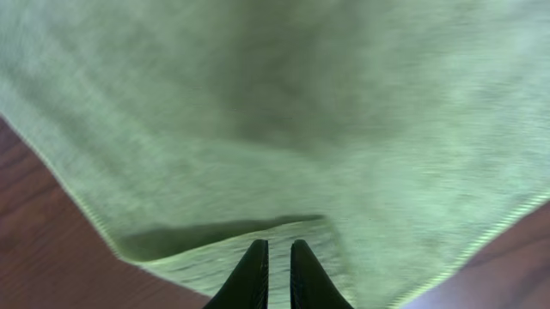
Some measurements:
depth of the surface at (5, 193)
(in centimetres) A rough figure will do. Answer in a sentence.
The z-distance from the camera to the surface at (5, 193) is 18 cm.
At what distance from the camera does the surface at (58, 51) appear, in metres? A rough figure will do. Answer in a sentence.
The distance from the camera to the surface at (58, 51) is 0.16 m.
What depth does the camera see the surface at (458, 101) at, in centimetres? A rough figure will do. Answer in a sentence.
Looking through the camera, the surface at (458, 101) is about 15 cm away.
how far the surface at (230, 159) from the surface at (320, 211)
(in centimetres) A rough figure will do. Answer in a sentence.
The actual distance between the surface at (230, 159) and the surface at (320, 211) is close to 6 cm.
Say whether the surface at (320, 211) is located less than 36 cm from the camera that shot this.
yes
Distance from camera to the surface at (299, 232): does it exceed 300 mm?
no
